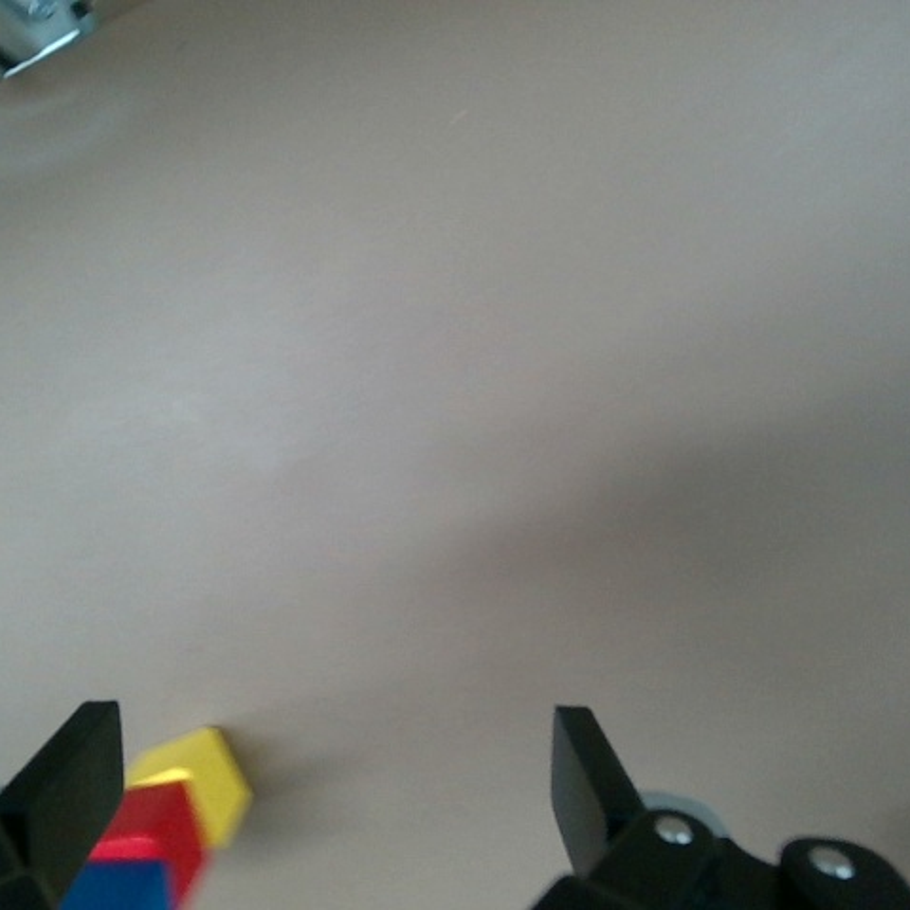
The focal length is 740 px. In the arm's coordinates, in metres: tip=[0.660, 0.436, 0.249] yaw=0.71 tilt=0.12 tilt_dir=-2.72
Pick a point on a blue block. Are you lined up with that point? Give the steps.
Blue block: at (116, 880)
Spot straight below the gripper: (422, 527)
Error right in the image ≈ -0.134 m
Error up in the image ≈ -0.146 m
Image right, in the arm's axes = (cos(yaw), sin(yaw)) = (cos(0.71), sin(0.71)) = (0.758, 0.652)
Image up, in the arm's axes = (-sin(yaw), cos(yaw)) = (-0.652, 0.758)
Move = error right · image right + error up · image up = -0.134 · (0.758, 0.652) + (-0.146) · (-0.652, 0.758) = (-0.006, -0.198) m
Target = tip + move = (0.660, 0.436) + (-0.006, -0.198) = (0.654, 0.238) m
Distance to move = √((-0.006)² + (-0.198)²) = 0.198 m
Lined up (within 0.02 m)? 0.198 ≥ 0.02, so no
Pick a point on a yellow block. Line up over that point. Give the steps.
Yellow block: at (196, 759)
Spot straight below the gripper: (422, 527)
Error right in the image ≈ -0.126 m
Error up in the image ≈ -0.128 m
Image right, in the arm's axes = (cos(yaw), sin(yaw)) = (cos(0.71), sin(0.71)) = (0.758, 0.652)
Image up, in the arm's axes = (-sin(yaw), cos(yaw)) = (-0.652, 0.758)
Move = error right · image right + error up · image up = -0.126 · (0.758, 0.652) + (-0.128) · (-0.652, 0.758) = (-0.012, -0.179) m
Target = tip + move = (0.660, 0.436) + (-0.012, -0.179) = (0.648, 0.257) m
Distance to move = √((-0.012)² + (-0.179)²) = 0.179 m
Already lined up (within 0.02 m)? 0.179 ≥ 0.02, so no
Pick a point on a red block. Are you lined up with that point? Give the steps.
Red block: at (154, 825)
Spot straight below the gripper: (422, 527)
Error right in the image ≈ -0.124 m
Error up in the image ≈ -0.130 m
Image right, in the arm's axes = (cos(yaw), sin(yaw)) = (cos(0.71), sin(0.71)) = (0.758, 0.652)
Image up, in the arm's axes = (-sin(yaw), cos(yaw)) = (-0.652, 0.758)
Move = error right · image right + error up · image up = -0.124 · (0.758, 0.652) + (-0.130) · (-0.652, 0.758) = (-0.009, -0.179) m
Target = tip + move = (0.660, 0.436) + (-0.009, -0.179) = (0.651, 0.257) m
Distance to move = √((-0.009)² + (-0.179)²) = 0.179 m
Lined up (within 0.02 m)? 0.179 ≥ 0.02, so no
